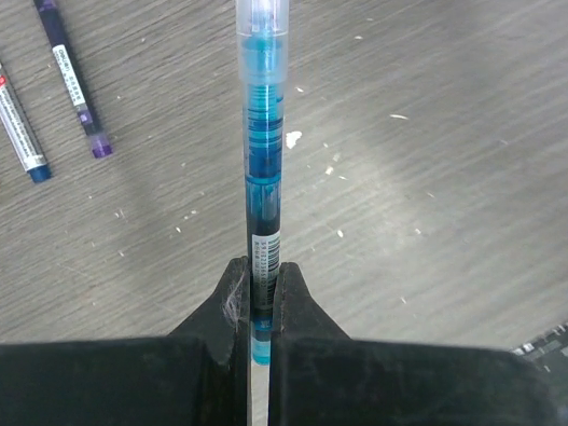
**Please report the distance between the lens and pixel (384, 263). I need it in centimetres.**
26.3cm.

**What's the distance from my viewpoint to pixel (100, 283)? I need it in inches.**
9.2in.

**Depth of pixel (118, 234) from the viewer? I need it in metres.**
0.231m.

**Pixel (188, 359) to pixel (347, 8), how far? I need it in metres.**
0.240m.

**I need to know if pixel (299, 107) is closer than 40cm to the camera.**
Yes.

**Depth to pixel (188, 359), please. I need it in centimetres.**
3.9cm.

